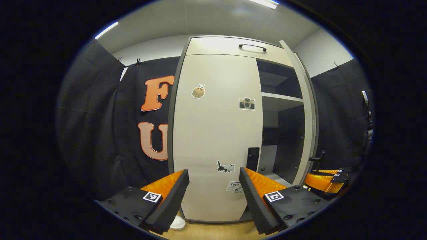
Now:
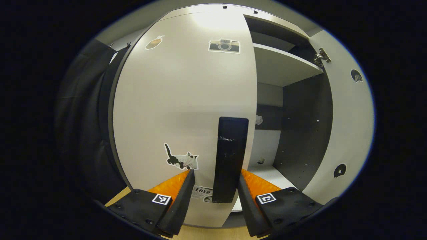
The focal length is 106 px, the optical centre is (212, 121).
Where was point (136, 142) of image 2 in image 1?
[195, 161]
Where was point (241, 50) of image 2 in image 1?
[255, 107]
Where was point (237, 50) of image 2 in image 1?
[253, 107]
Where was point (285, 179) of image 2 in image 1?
[283, 180]
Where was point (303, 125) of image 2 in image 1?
[292, 141]
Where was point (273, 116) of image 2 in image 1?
[272, 136]
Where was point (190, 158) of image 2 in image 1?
[230, 166]
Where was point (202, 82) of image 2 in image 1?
[237, 128]
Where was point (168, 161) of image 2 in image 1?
[218, 169]
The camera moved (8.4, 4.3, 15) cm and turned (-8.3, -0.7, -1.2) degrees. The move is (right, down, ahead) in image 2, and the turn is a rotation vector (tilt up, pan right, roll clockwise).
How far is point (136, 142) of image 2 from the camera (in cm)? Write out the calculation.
In image 1: (195, 161)
Lens distortion: too large to triangulate
Depth ≈ 14.9 cm
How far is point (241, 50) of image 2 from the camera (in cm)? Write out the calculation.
In image 1: (255, 107)
Lens distortion: too large to triangulate
Depth ≈ 13.0 cm
